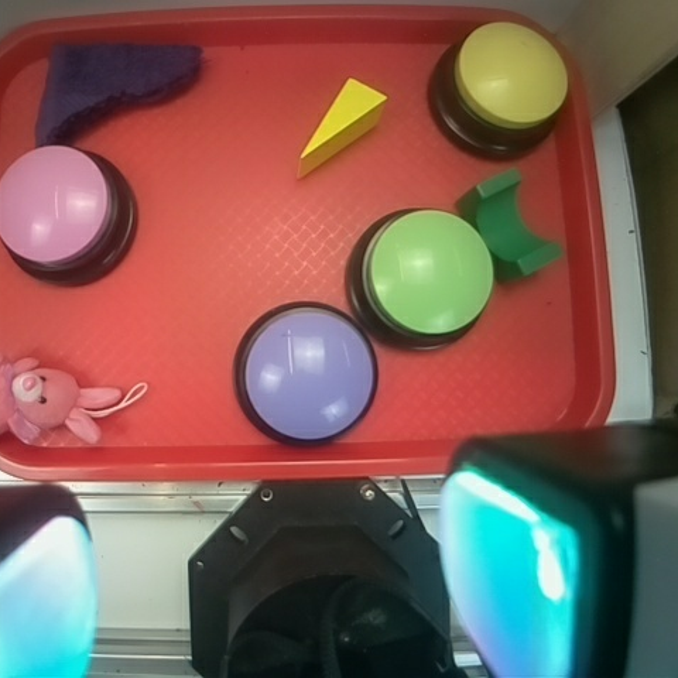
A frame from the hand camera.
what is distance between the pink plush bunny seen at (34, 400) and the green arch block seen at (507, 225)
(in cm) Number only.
30.4
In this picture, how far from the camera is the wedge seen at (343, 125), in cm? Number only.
27.7
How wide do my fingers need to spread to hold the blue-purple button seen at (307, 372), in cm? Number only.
8.1
